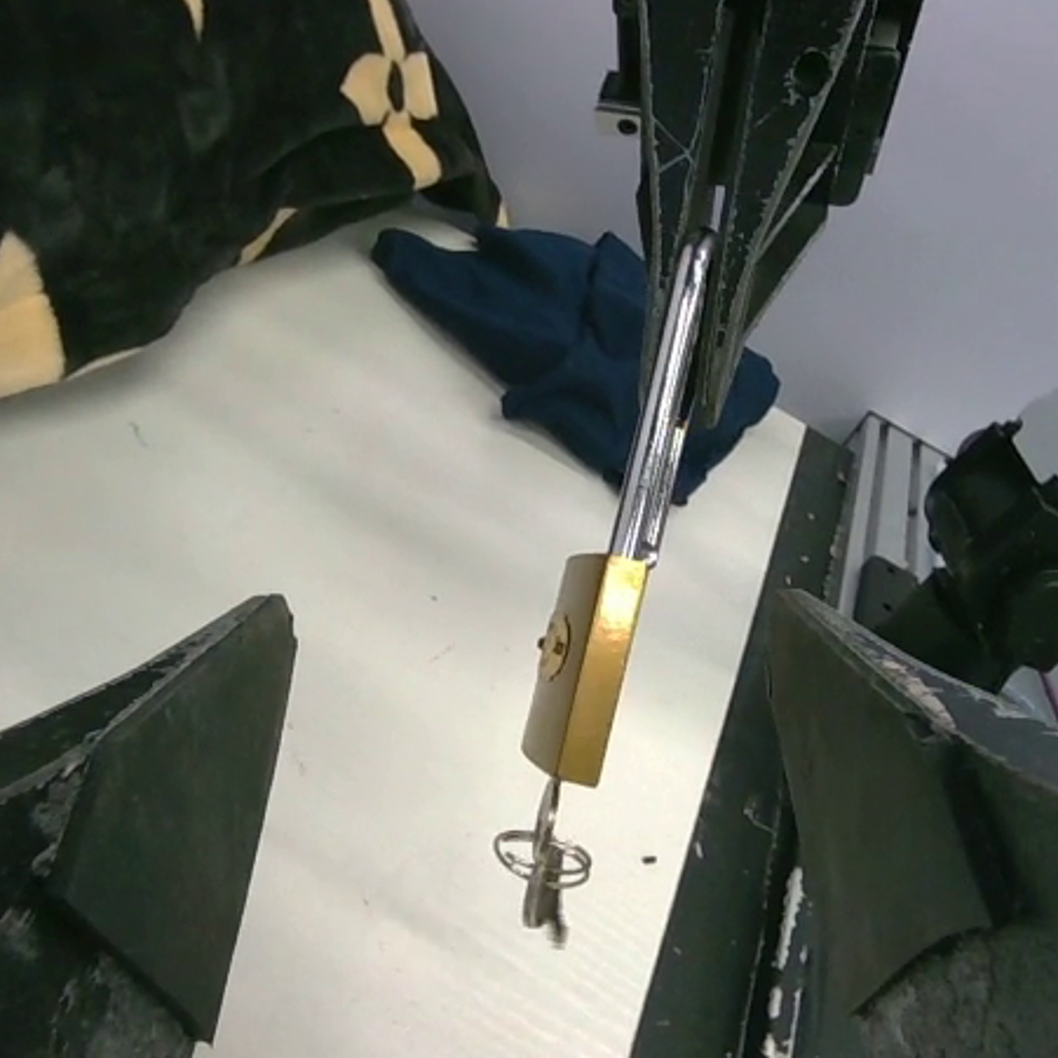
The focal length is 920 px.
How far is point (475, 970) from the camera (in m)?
0.30
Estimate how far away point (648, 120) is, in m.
0.21
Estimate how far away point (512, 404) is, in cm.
53.8
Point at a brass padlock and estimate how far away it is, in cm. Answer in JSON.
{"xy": [592, 625], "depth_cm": 17.5}
